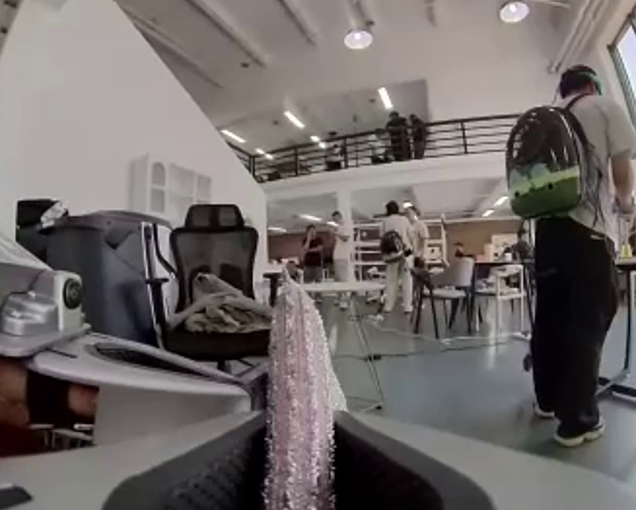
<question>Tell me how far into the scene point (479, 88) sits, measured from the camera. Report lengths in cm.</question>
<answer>I'd say 508.5 centimeters.</answer>
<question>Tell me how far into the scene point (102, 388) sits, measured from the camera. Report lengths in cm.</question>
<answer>I'd say 9.2 centimeters.</answer>
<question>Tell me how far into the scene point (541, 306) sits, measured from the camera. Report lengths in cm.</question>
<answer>I'd say 104.5 centimeters.</answer>
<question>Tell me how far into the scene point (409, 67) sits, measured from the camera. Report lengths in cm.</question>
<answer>I'd say 540.6 centimeters.</answer>
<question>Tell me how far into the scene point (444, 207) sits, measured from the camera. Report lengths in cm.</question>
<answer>I'd say 615.7 centimeters.</answer>
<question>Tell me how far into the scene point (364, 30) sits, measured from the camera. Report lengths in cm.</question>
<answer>I'd say 441.7 centimeters.</answer>
